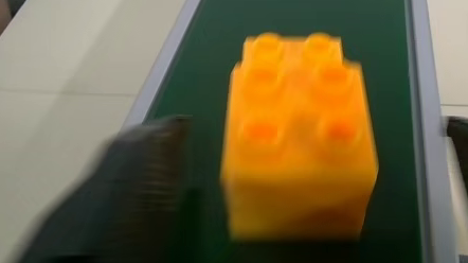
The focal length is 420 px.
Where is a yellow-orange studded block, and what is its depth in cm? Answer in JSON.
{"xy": [300, 152], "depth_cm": 8.3}
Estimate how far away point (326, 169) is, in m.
0.081
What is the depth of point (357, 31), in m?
0.147
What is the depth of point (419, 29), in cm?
14.8
